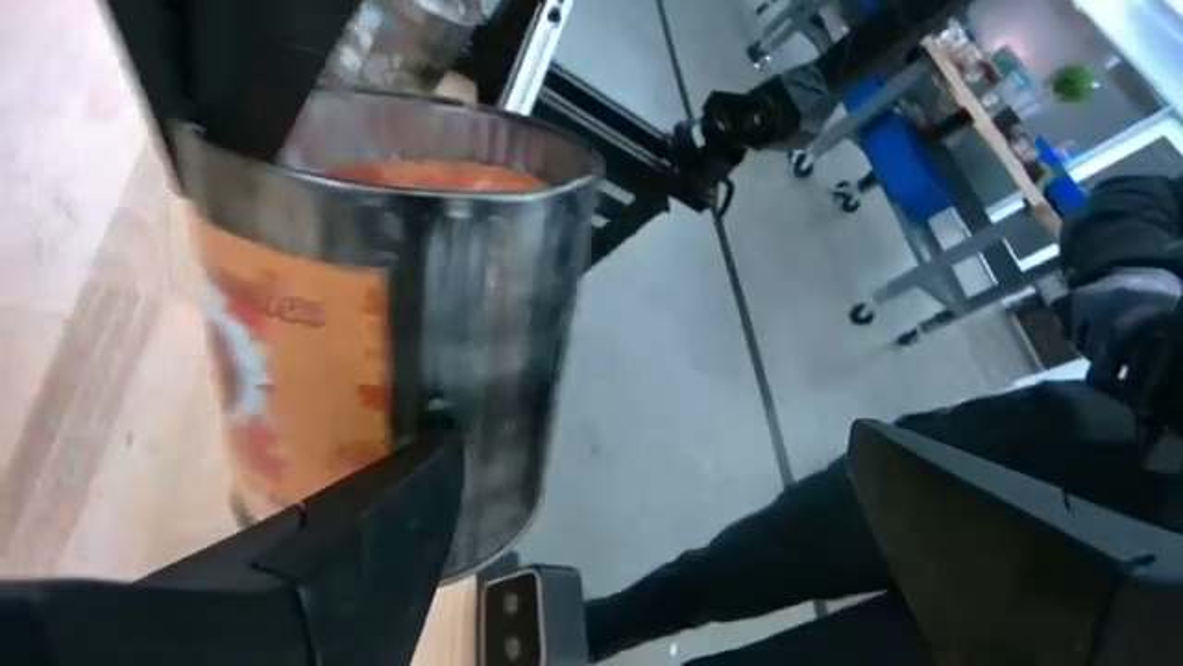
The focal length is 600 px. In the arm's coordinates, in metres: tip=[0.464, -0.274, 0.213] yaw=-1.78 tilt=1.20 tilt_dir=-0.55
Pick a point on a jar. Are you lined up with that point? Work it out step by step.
Jar: pixel (390, 315)
Spot straight below the gripper: (537, 509)
Error right in the picture: about -0.050 m
Error up in the picture: about 0.007 m
Picture right, in the arm's axes = (cos(yaw), sin(yaw)) = (cos(-1.78), sin(-1.78)) = (-0.208, -0.978)
Picture up, in the arm's axes = (-sin(yaw), cos(yaw)) = (0.978, -0.208)
Move = error right * picture right + error up * picture up = -0.050 * (-0.208, -0.978) + 0.007 * (0.978, -0.208) = (0.017, 0.047) m
Target = tip + move = (0.464, -0.274) + (0.017, 0.047) = (0.481, -0.227) m
Length of the move = sqrt(0.017^2 + 0.047^2) = 0.050 m
Lined up (within 0.02 m)? 0.050 >= 0.02, so no
